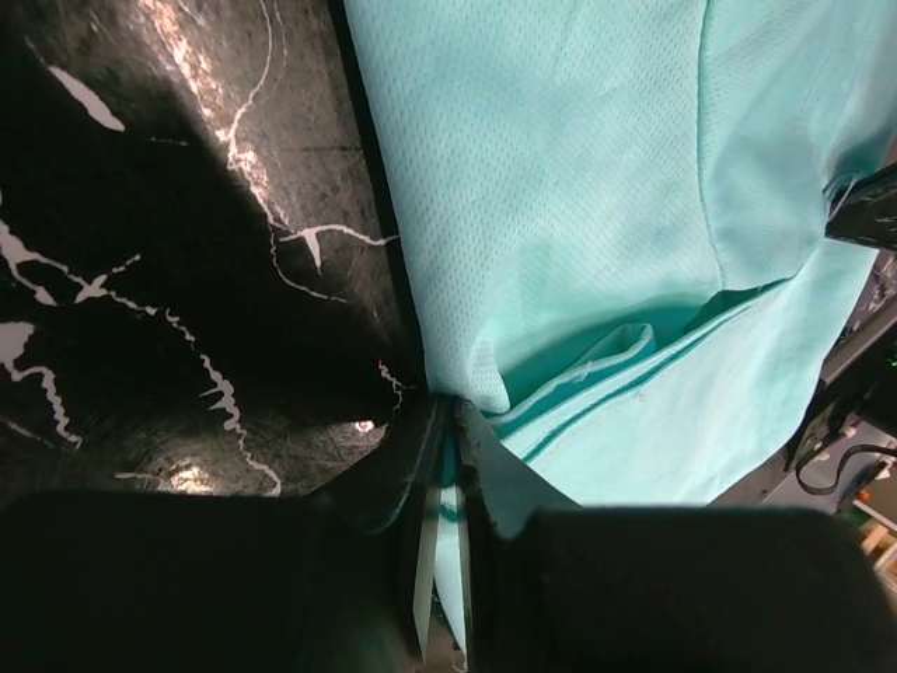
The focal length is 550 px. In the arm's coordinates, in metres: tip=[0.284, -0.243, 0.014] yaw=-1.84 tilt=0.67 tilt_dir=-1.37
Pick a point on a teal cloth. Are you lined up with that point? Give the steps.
Teal cloth: pixel (614, 171)
Where the gripper would land if it went straight down: (436, 405)
Error right in the picture ≈ 0.043 m
Error up in the picture ≈ 0.062 m
Picture right, in the arm's axes = (cos(yaw), sin(yaw)) = (cos(-1.84), sin(-1.84)) = (-0.266, -0.964)
Picture up, in the arm's axes = (-sin(yaw), cos(yaw)) = (0.964, -0.266)
Move = error right * picture right + error up * picture up = 0.043 * (-0.266, -0.964) + 0.062 * (0.964, -0.266) = (0.048, -0.058) m
New position = tip + move = (0.284, -0.243) + (0.048, -0.058) = (0.332, -0.301) m
Length of the move = sqrt(0.048^2 + (-0.058)^2) = 0.075 m
Lined up (within 0.02 m)? 0.075 >= 0.02, so no
